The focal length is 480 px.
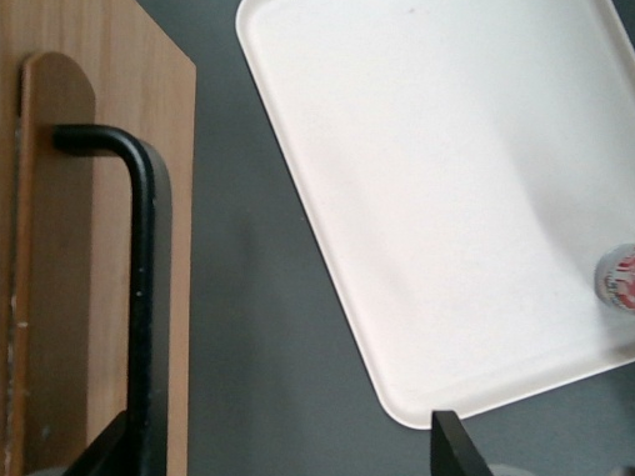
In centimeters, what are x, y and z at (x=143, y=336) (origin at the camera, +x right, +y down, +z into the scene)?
(-4.5, 2.6, 12.4)

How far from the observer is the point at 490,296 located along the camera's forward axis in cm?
37.4

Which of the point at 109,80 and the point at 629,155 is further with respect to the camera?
the point at 629,155

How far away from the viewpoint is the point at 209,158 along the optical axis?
0.42 metres

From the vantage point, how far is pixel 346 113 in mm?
396

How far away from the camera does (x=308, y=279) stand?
39.8 centimetres

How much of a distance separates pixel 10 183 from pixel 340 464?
344mm

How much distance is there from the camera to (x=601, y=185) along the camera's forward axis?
365 mm

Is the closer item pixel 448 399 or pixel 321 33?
pixel 448 399

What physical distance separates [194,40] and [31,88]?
0.32m

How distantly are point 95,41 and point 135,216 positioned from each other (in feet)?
0.27

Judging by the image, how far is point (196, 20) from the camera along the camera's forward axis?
422 mm

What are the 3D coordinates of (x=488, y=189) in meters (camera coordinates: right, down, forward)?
(0.133, -0.038, 0.378)

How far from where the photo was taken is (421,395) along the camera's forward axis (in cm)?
37.8

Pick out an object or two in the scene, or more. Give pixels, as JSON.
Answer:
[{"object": "black wire handle", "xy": [139, 327]}]

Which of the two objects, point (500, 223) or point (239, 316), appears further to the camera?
point (239, 316)

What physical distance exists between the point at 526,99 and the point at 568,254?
4.87 inches

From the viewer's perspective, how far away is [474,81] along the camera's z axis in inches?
15.04
